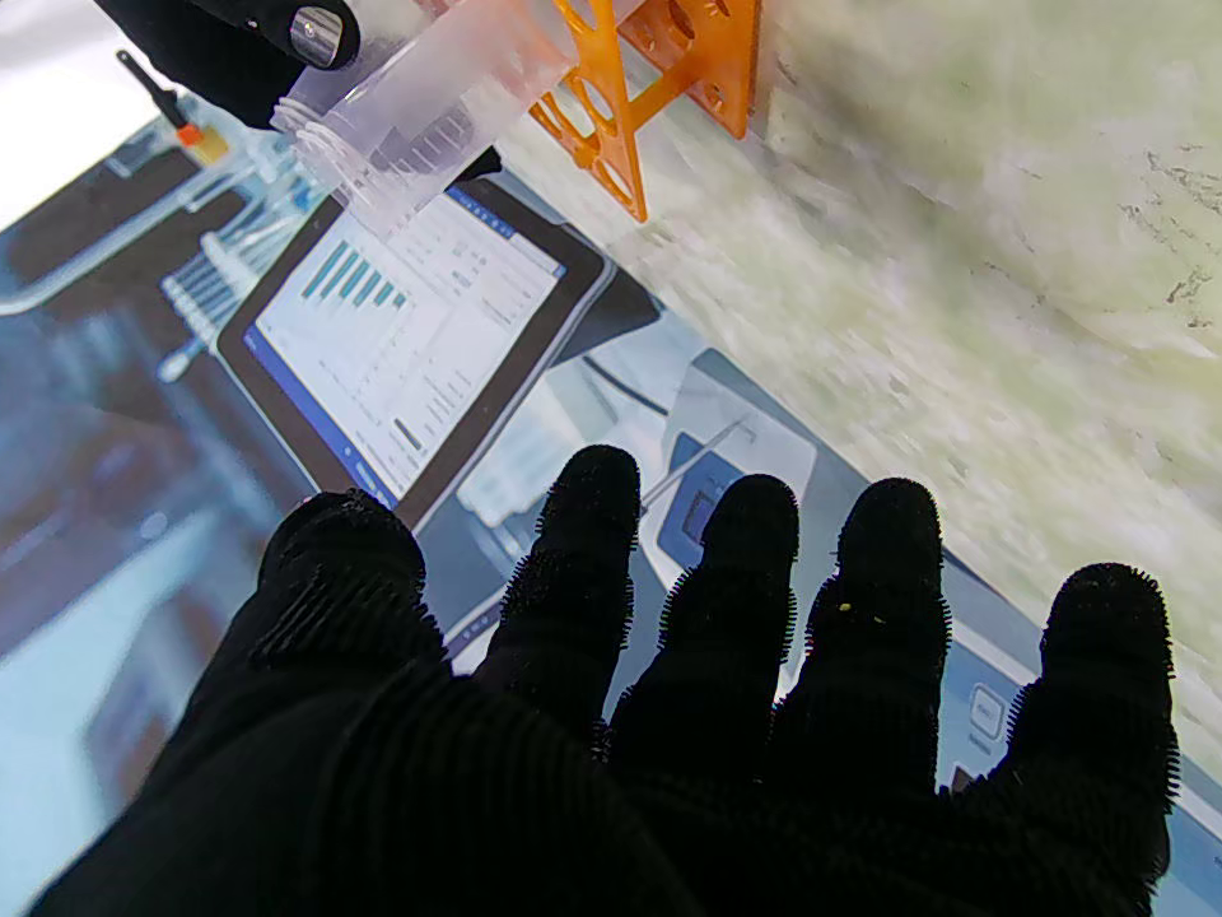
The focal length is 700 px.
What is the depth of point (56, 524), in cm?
73.9
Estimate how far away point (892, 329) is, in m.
0.276
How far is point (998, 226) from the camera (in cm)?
18.7
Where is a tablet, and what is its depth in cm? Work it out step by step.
Pixel: (388, 341)
Opposite edges: (299, 461), (503, 189)
Span in the image = sqrt((503 - 299)^2 + (461 - 189)^2) = 340 px
Physical span: about 38.3 cm
Depth = focal length * physical span / span in the image = 700 * 38.3 / 340 = 78.9 cm
